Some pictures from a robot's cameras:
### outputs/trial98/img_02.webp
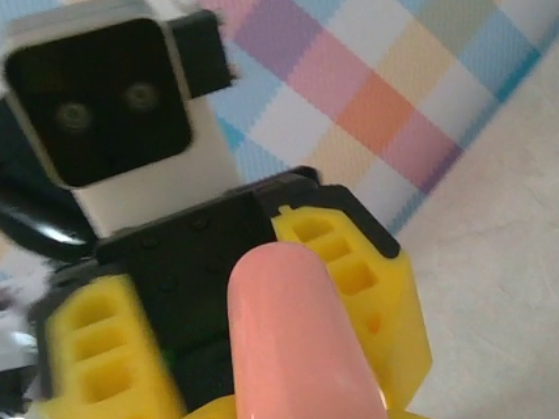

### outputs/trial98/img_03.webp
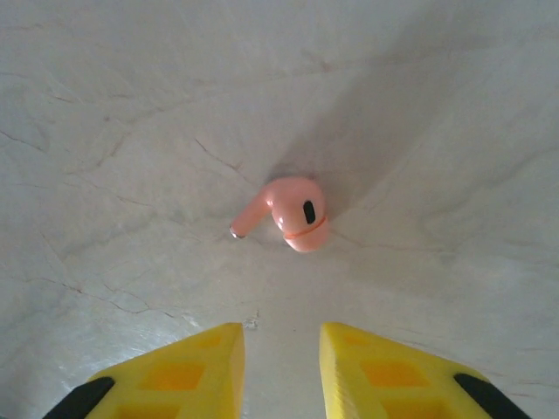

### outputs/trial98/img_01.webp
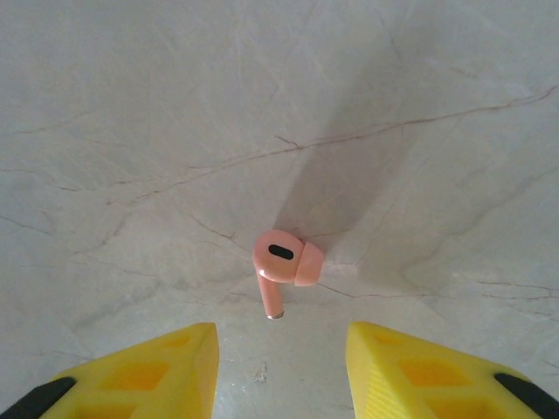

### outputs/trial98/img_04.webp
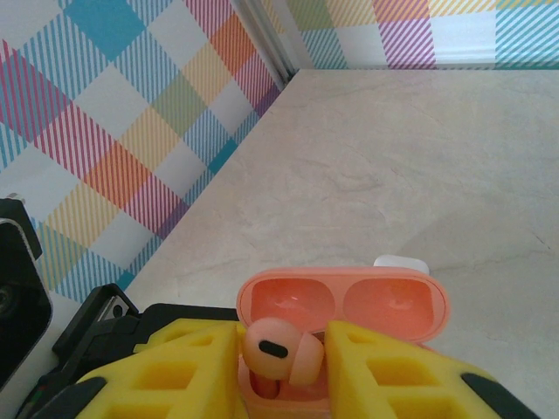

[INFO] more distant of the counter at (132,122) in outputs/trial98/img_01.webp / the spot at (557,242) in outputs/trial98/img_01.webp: the counter at (132,122) in outputs/trial98/img_01.webp
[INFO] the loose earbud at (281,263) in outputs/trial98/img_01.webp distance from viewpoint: 106mm
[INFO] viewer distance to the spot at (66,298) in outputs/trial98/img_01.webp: 155mm
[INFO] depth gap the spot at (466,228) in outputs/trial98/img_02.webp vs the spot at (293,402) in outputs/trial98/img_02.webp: 545mm
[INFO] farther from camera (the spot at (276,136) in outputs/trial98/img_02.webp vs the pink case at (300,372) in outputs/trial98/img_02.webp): the spot at (276,136) in outputs/trial98/img_02.webp
